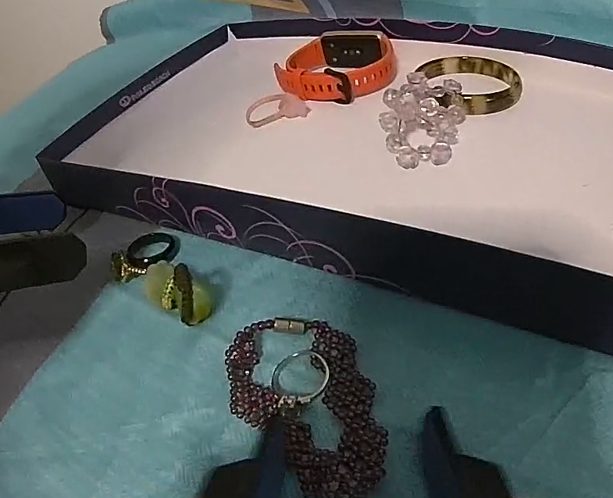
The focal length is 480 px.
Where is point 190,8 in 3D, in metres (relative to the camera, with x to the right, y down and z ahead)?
(-0.135, -0.277, 0.489)

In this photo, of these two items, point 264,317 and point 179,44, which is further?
point 179,44

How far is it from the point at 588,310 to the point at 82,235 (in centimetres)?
22.7

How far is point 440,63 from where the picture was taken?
0.26 metres

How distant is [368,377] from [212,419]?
0.163 feet

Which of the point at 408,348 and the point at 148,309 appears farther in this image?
the point at 148,309

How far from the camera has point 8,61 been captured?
2.871 ft

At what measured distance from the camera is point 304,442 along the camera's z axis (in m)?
0.12

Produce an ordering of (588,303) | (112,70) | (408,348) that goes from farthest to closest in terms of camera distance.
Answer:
(112,70)
(408,348)
(588,303)

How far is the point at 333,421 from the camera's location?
0.422 feet

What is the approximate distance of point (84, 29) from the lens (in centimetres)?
65.8

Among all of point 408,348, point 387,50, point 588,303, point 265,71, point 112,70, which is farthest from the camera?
point 112,70

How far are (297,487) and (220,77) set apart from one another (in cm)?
29.1

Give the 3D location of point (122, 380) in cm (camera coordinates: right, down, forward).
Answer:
(-6.6, 4.5, 15.7)

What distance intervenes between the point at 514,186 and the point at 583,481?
0.12m

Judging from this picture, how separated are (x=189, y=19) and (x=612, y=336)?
0.53 metres

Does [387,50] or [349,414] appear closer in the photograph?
[349,414]

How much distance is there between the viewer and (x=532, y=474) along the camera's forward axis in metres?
0.10

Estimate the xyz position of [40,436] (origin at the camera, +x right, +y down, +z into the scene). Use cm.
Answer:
(-9.9, 6.4, 14.5)

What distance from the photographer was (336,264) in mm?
163

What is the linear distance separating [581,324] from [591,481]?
0.147ft

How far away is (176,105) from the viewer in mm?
305

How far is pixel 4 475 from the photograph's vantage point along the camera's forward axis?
0.14 metres
